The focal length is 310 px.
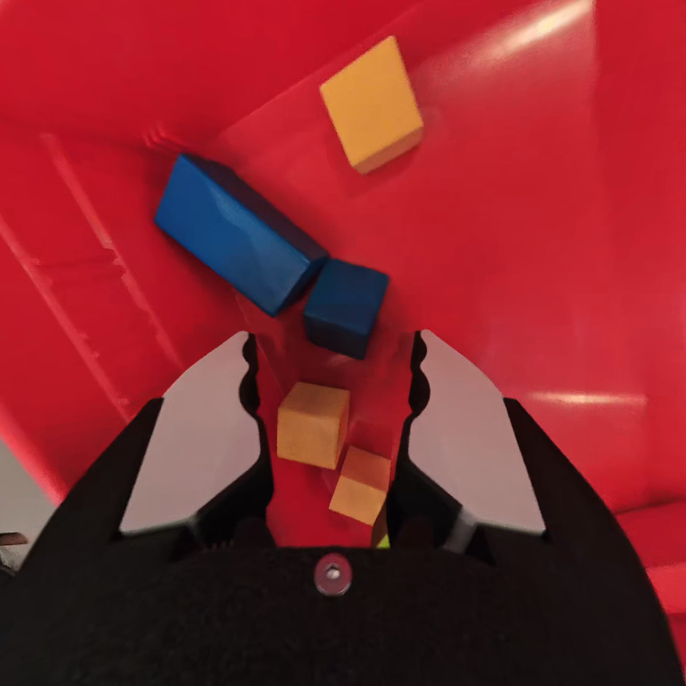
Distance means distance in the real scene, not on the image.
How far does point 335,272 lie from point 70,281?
3.67 inches

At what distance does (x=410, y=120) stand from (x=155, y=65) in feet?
0.255

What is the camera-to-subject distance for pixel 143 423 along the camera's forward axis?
79mm

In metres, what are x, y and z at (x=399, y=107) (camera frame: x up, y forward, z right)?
(0.072, 0.100, 0.017)

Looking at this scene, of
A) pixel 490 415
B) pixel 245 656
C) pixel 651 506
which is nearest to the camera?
pixel 245 656

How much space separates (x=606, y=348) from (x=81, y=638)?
0.587ft

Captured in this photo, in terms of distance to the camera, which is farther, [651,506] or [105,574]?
[651,506]

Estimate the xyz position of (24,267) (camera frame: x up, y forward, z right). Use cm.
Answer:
(2.1, 8.7, -8.9)

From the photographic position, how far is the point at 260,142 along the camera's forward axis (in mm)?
135

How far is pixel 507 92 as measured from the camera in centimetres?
11.4

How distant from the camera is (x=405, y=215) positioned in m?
0.133

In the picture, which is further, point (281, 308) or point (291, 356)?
point (291, 356)

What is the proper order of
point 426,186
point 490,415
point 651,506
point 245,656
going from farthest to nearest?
point 651,506 > point 426,186 > point 490,415 > point 245,656

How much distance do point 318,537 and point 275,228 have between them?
16.4 centimetres

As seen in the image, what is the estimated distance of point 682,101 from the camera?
10.5cm

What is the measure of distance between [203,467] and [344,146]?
4.15 inches

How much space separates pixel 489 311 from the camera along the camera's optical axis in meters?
0.140

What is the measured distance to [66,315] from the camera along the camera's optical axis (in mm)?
93

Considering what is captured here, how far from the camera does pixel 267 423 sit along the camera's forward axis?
0.160 meters

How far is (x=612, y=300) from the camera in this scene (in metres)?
0.128

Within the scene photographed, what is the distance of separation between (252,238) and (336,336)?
5.2cm

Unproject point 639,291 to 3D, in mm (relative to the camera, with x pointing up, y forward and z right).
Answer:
(20, 125, 115)

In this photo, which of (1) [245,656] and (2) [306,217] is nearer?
(1) [245,656]
